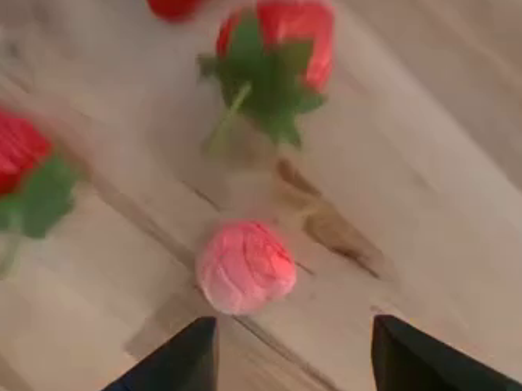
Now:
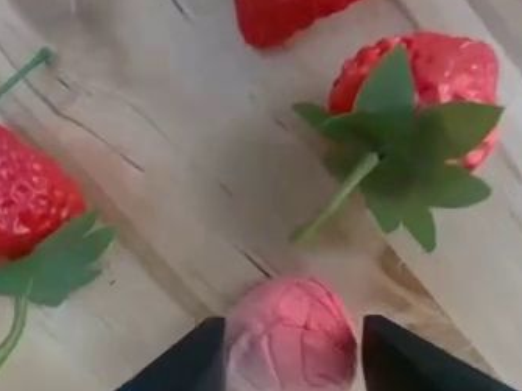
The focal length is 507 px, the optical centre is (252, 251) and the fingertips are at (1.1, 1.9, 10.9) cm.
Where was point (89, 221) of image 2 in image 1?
[59, 161]
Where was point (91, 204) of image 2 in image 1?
[58, 151]
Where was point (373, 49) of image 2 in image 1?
[237, 11]
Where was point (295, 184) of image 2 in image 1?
[209, 121]
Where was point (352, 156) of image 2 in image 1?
[240, 89]
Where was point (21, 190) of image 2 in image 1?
[6, 141]
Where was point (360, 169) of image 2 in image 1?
[240, 94]
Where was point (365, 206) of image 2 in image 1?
[260, 129]
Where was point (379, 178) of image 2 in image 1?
[260, 103]
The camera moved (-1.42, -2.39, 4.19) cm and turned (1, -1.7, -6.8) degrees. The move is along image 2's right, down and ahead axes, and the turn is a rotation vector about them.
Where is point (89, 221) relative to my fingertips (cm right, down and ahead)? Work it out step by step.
Match in image 1: (59, 161)
Lens distortion: small
Corrected for the turn = (59, 161) rotated by (-1, 1.7, 6.8) degrees = (88, 150)
Shift in y = 150 − 221 = -71 px
Pixels from centre = 150 − 251 = -101 px
Depth = (focal length × move down − pixels from centre × move ahead) ÷ shift = (507 × (-2.39) − (-101) × 4.19) ÷ (-71) = (-1211.73 − (-423.19)) ÷ (-71) = -788.54 ÷ (-71) = 11.1 cm
Right of the camera = (x − centre x) × depth ÷ focal length = (89 − 252) × 11.1 ÷ 507 = -3.6 cm
Down from the camera = (y − centre y) × depth ÷ focal length = (221 − 251) × 11.1 ÷ 507 = -0.7 cm
From the fingertips = (right, down, depth) − fingertips = (-3.6, -0.7, 11.1) − (1.1, 1.9, 10.9) = (-4.7, -2.6, 0.2) cm
Would closing now pinch that exact spot? no
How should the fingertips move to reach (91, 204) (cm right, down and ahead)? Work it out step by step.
Match in image 1: (58, 151)
Lens distortion: small
Corrected for the turn = (58, 151) rotated by (-1, 1.7, 6.8) degrees = (88, 140)
Shift in y = 140 − 204 = -64 px
Pixels from centre = 140 − 251 = -111 px
Depth = (focal length × move down − pixels from centre × move ahead) ÷ shift = (507 × (-2.39) − (-111) × 4.19) ÷ (-64) = (-1211.73 − (-465.09)) ÷ (-64) = -746.64 ÷ (-64) = 11.7 cm
Right of the camera = (x − centre x) × depth ÷ focal length = (91 − 252) × 11.7 ÷ 507 = -3.7 cm
Down from the camera = (y − centre y) × depth ÷ focal length = (204 − 251) × 11.7 ÷ 507 = -1.1 cm
From the fingertips = (right, down, depth) − fingertips = (-3.7, -1.1, 11.7) − (1.1, 1.9, 10.9) = (-4.8, -3.0, 0.8) cm
Would closing now pinch that exact spot? no
